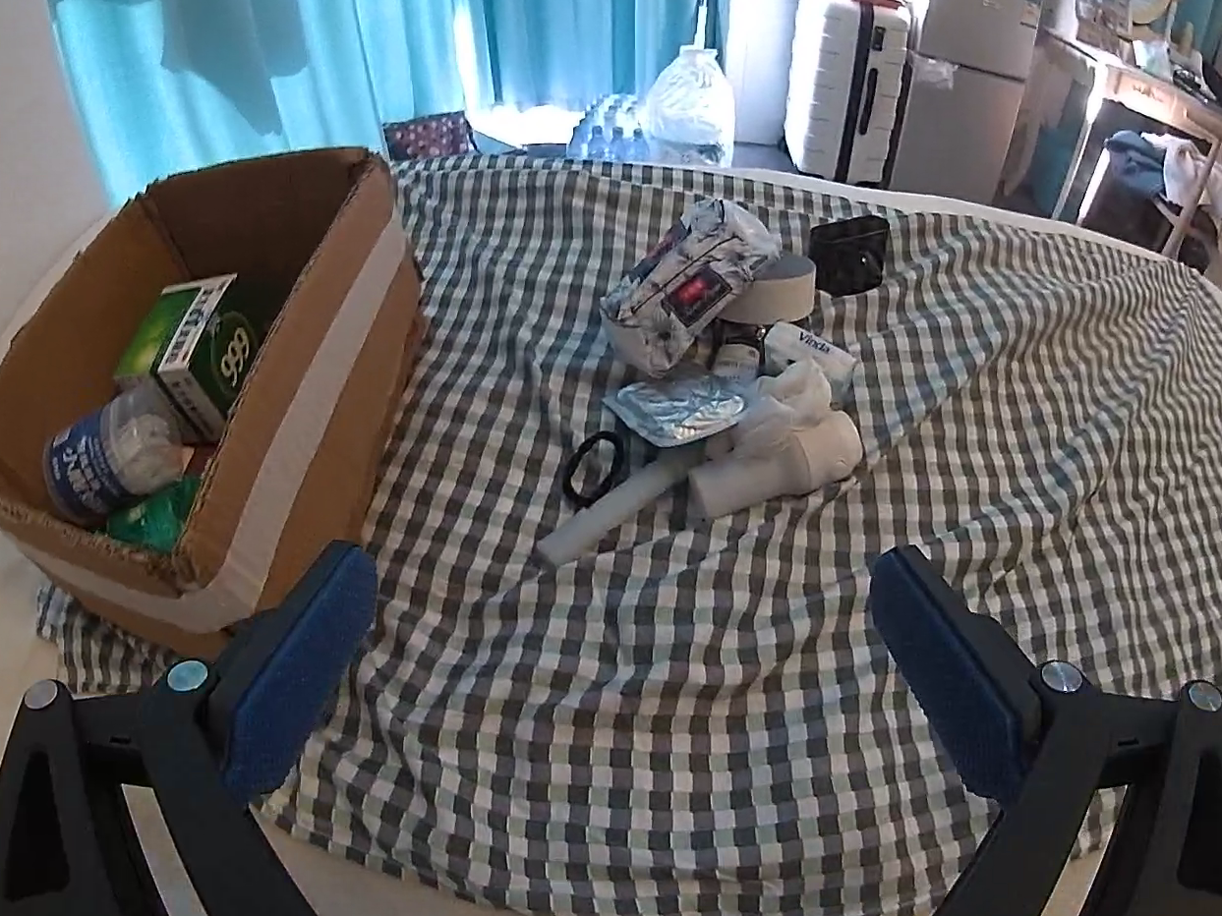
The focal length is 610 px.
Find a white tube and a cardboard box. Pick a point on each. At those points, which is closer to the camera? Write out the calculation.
White tube: at (588, 526), depth ≈ 32.8 cm
Cardboard box: at (310, 224), depth ≈ 36.5 cm
Compare the depths: 32.8 < 36.5
Closer: white tube
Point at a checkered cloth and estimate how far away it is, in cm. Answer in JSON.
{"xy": [675, 734], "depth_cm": 25.0}
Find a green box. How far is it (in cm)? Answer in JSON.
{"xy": [195, 344], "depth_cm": 31.1}
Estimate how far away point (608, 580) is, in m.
0.30
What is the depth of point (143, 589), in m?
0.17
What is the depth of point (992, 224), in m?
0.48
